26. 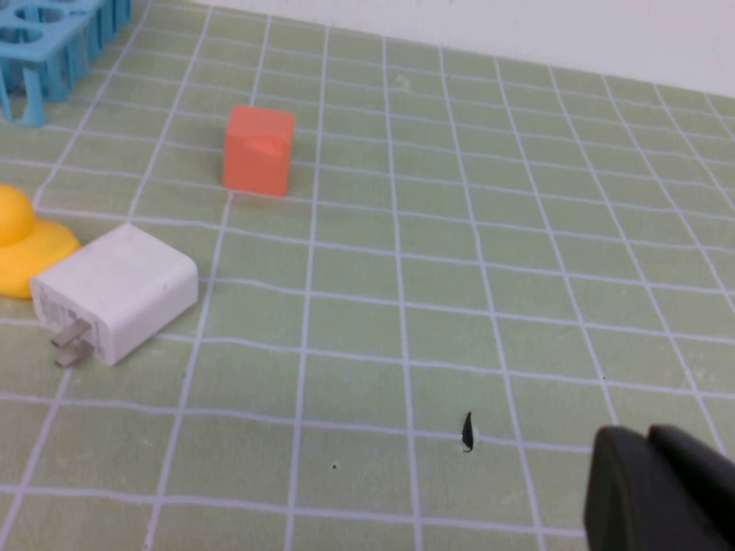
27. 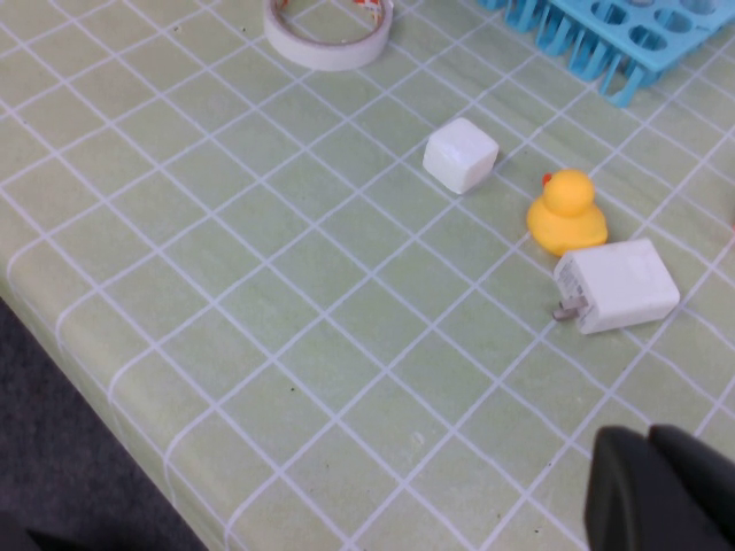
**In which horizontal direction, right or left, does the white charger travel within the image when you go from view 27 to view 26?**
Left

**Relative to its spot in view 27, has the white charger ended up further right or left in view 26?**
Left

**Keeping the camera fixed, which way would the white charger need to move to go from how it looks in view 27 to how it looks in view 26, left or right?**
Left

